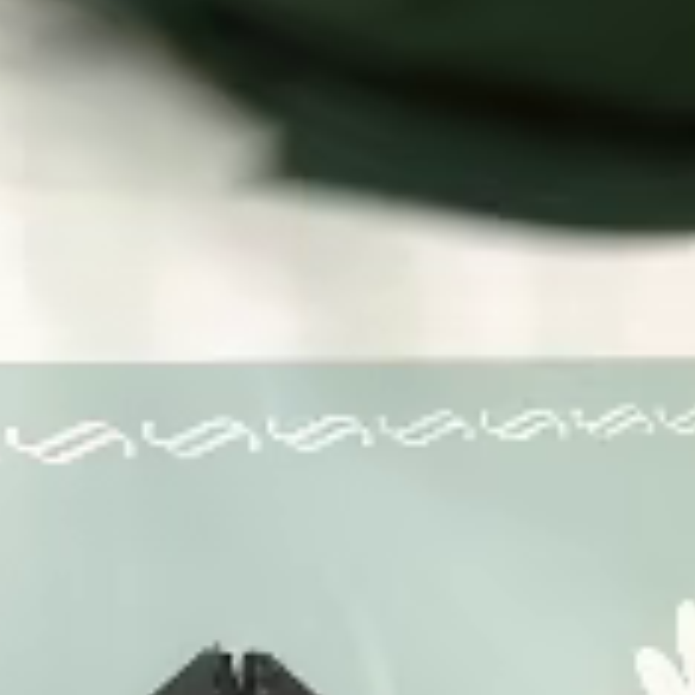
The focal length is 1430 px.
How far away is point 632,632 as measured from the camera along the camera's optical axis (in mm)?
424

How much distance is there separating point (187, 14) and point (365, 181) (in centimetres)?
6.3

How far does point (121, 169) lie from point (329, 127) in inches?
2.33

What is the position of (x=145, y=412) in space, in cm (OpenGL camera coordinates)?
(-4.8, -1.6, -34.0)

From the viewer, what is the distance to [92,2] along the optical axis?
13.40 inches

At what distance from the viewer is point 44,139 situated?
1.085 ft

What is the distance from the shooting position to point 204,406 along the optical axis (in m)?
0.349

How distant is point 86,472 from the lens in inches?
12.97

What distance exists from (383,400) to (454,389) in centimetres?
2.4

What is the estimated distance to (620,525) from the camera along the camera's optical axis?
1.395ft

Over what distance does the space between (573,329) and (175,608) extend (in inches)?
5.91

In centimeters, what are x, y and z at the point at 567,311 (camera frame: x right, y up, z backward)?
(6.3, 1.0, -42.0)

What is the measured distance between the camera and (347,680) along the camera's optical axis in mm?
365

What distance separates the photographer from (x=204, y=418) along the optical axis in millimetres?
349

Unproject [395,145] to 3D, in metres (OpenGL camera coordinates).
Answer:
(0.012, 0.052, -0.378)

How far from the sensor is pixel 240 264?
0.358m

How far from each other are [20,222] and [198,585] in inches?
3.79

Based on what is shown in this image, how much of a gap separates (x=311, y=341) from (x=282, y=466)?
1.31 inches
